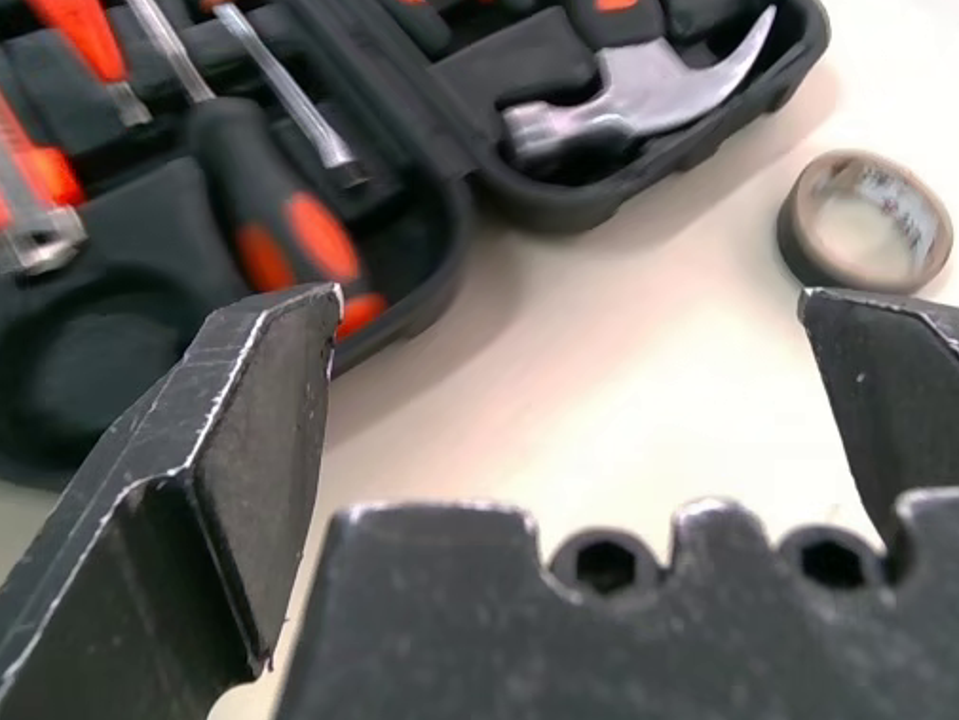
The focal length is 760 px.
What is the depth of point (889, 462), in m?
0.082
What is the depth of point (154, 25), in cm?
24.0
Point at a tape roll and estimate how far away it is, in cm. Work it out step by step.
Location: (859, 175)
Edge pixels: (780, 213), (952, 229)
Apparent size = √((952 - 780)² + (229 - 213)²) = 173 px
Actual size ≈ 5.5 cm
Depth = focal length · actual size / apparent size = 760 · 5.5 / 173 = 24.2 cm
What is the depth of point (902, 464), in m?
0.079
